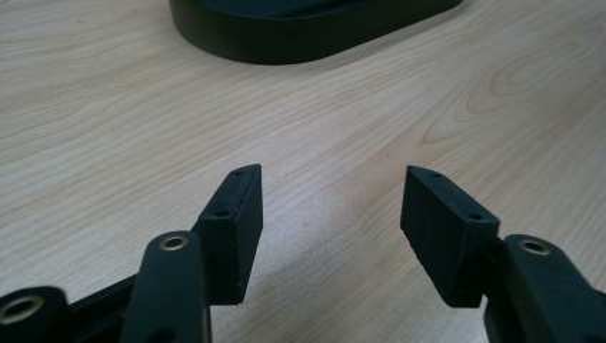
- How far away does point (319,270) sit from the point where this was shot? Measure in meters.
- 0.123 m
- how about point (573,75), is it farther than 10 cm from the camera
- yes
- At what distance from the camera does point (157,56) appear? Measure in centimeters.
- 20.4 cm
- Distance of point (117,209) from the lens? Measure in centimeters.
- 13.4 cm
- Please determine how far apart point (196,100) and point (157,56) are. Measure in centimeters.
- 5.4 cm
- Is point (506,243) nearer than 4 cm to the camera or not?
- no
